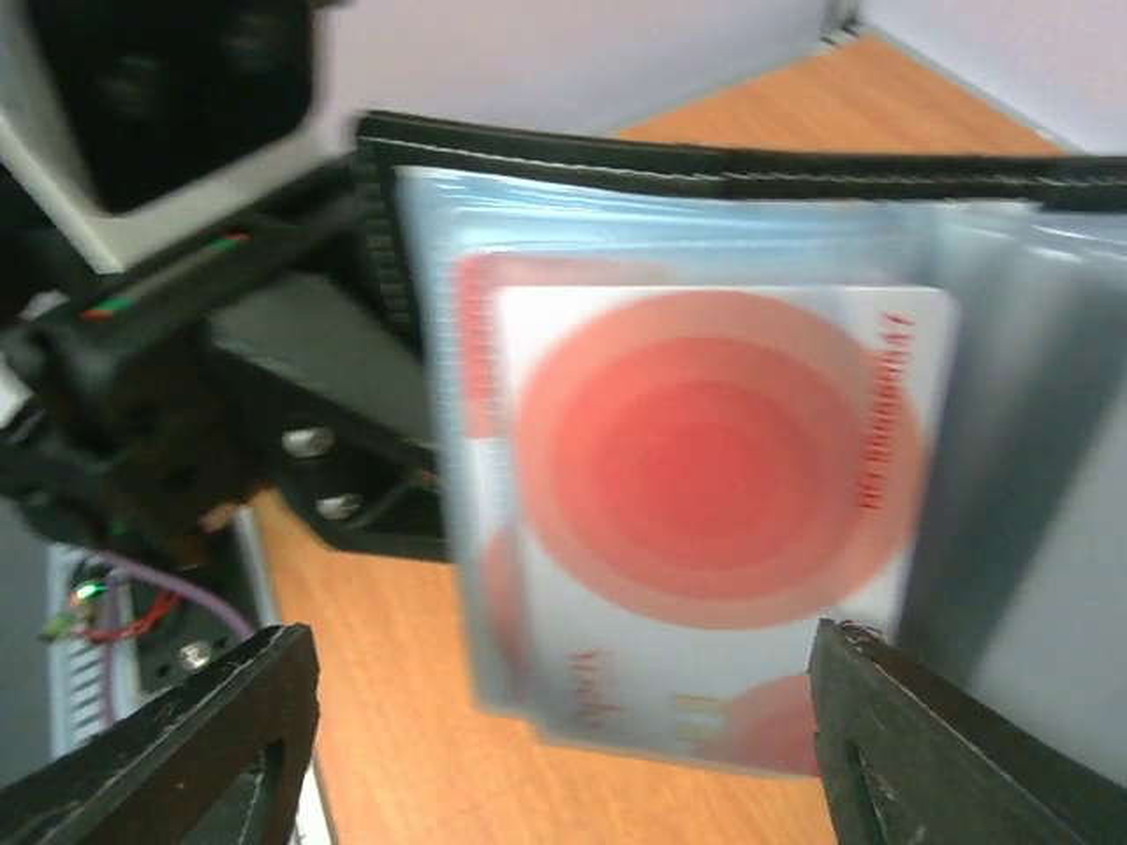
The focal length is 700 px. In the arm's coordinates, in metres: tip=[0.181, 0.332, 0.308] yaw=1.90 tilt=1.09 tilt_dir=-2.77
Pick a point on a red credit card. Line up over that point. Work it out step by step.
Red credit card: at (705, 511)
Spot straight below the gripper: (575, 702)
Offset right in the picture ≈ 0.021 m
Offset up in the picture ≈ 0.015 m
Picture right, in the arm's axes = (cos(yaw), sin(yaw)) = (cos(1.90), sin(1.90)) = (-0.323, 0.946)
Picture up, in the arm's axes = (-sin(yaw), cos(yaw)) = (-0.946, -0.323)
Move = offset right · picture right + offset up · picture up = 0.021 · (-0.323, 0.946) + 0.015 · (-0.946, -0.323) = (-0.021, 0.015) m
Target = tip + move = (0.181, 0.332) + (-0.021, 0.015) = (0.160, 0.347) m
Length of the move = √((-0.021)² + 0.015²) = 0.026 m
Lined up before moving (within 0.02 m)? 0.026 ≥ 0.02, so no
